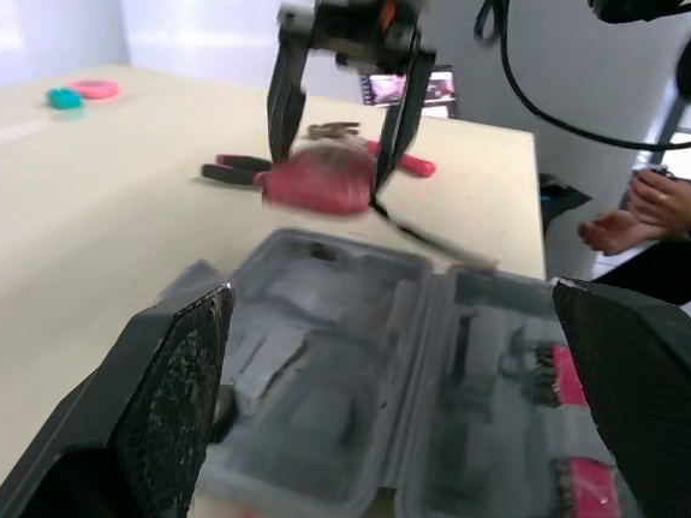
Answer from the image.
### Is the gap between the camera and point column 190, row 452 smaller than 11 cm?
Yes

